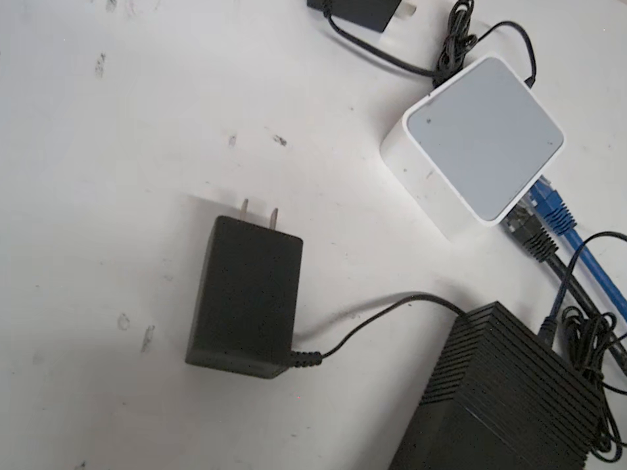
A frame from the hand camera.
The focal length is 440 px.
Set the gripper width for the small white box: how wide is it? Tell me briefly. The small white box: about 2.7 in.
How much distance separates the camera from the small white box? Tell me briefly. 9.0 in or so.
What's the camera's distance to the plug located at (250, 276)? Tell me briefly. Roughly 6.3 in.
